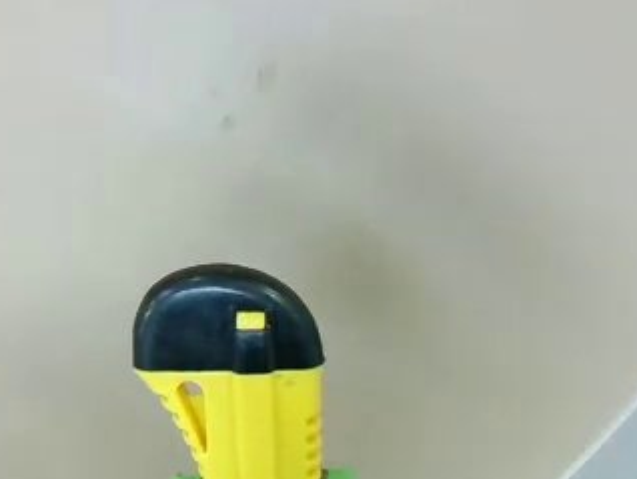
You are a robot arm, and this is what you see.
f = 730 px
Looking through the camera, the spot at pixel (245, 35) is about 27.1 cm away.
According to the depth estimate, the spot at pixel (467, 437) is 32.1 cm from the camera.
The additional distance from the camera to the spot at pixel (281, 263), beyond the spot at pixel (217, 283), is 17.2 cm.
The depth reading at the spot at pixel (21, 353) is 30.4 cm.
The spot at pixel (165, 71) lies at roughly 27.4 cm from the camera.
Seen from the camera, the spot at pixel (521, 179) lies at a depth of 29.0 cm.
